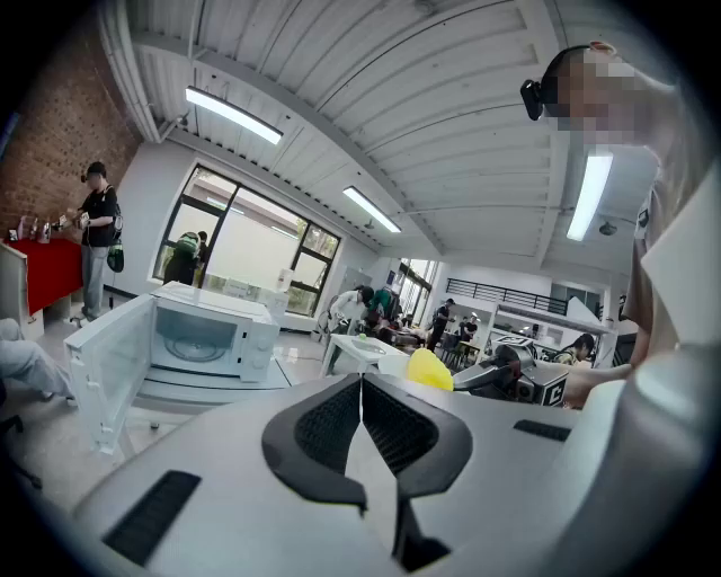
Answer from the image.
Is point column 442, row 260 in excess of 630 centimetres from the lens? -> no
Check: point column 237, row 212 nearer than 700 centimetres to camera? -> yes
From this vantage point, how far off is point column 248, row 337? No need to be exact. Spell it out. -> fifty-two centimetres
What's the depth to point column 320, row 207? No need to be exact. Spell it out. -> three hundred forty-three centimetres
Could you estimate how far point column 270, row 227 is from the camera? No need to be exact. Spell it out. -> three hundred twenty-three centimetres
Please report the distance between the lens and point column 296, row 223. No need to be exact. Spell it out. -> three hundred fifty-seven centimetres
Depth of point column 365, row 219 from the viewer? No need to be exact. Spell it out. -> three hundred fifty-eight centimetres
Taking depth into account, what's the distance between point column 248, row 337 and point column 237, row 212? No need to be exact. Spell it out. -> three hundred forty-three centimetres
